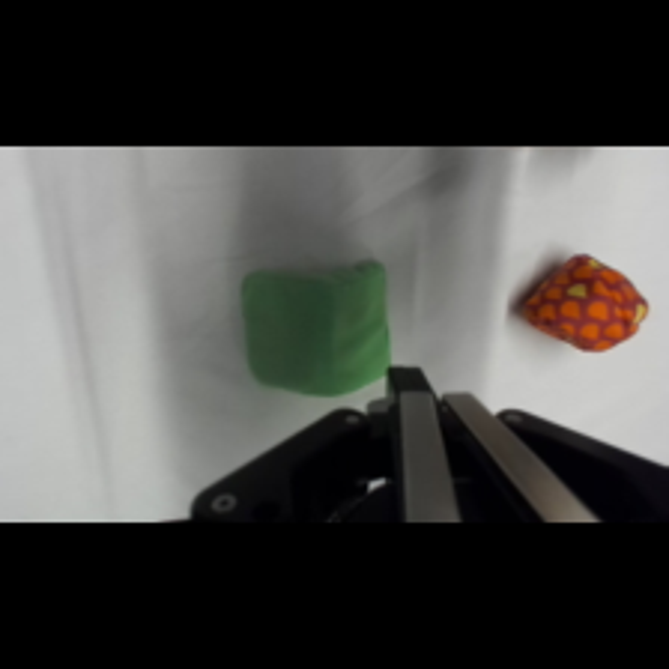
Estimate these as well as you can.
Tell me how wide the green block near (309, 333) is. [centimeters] Side to side, the width of the green block near (309, 333) is about 9.5cm.
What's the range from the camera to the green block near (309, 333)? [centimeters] Looking through the camera, the green block near (309, 333) is about 22.5cm away.
